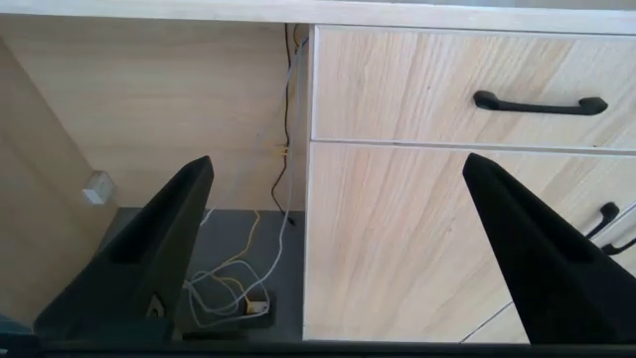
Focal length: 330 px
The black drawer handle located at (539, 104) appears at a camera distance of 330 mm.
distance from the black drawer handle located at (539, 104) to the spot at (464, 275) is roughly 422 mm
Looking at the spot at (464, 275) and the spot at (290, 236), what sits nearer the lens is the spot at (464, 275).
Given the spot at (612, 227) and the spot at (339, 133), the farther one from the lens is the spot at (612, 227).
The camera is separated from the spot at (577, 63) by 305 mm.
